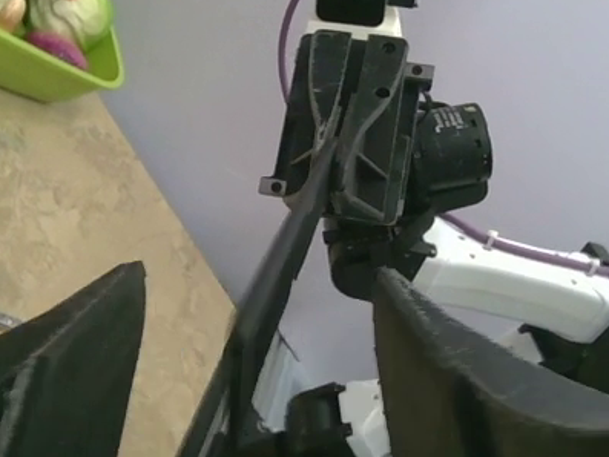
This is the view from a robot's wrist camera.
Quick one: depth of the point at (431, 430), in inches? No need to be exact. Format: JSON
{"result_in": 4}
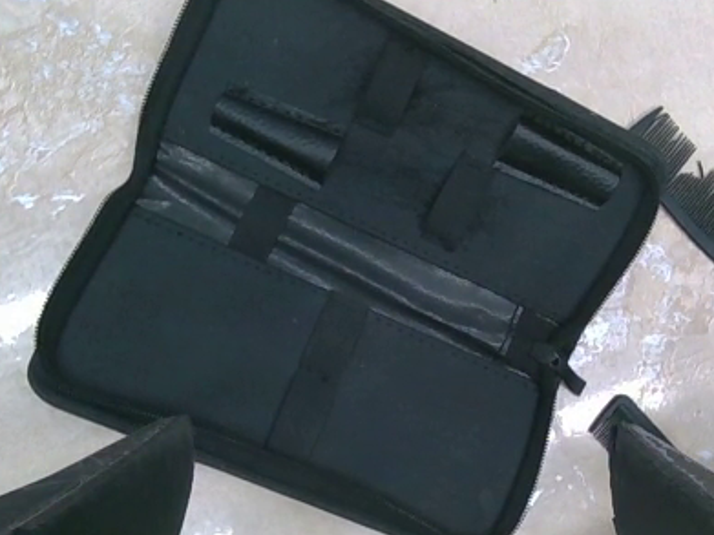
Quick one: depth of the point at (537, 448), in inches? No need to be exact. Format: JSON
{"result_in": 13}
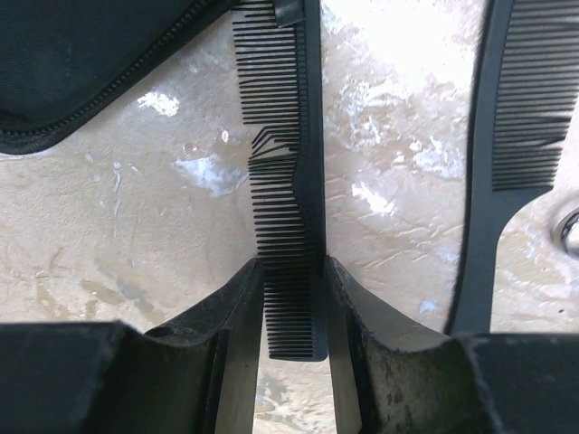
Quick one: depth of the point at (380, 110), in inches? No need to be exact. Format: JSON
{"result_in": 5}
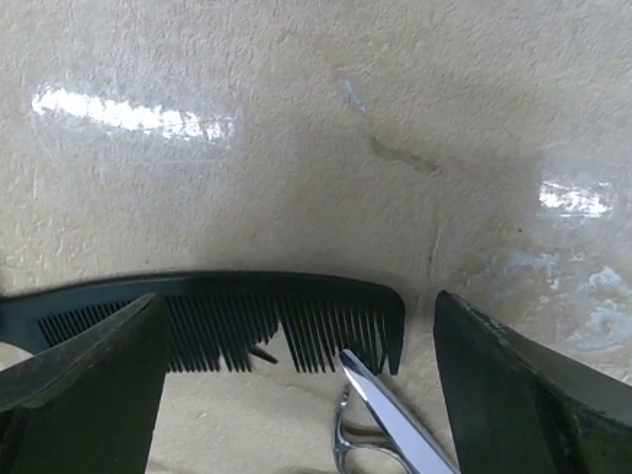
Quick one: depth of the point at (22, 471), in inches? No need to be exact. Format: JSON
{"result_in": 3}
